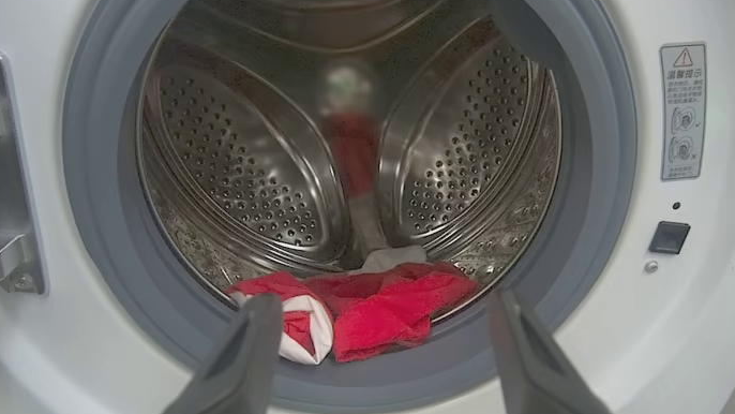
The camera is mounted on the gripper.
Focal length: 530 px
From this vantage point, how far off is pixel (541,42)? Report lengths in centimetres. About 31.6 cm.
pixel (390,204) vs pixel (69,84), which is further away Pixel (390,204).
What depth would a depth sensor at the camera report for pixel (218,231)? Report lengths in centimetres. About 71.3 cm.
Compute the norm of the vector from pixel (541,42) to pixel (94,73). Report lengths in centimetres. About 24.9 cm.
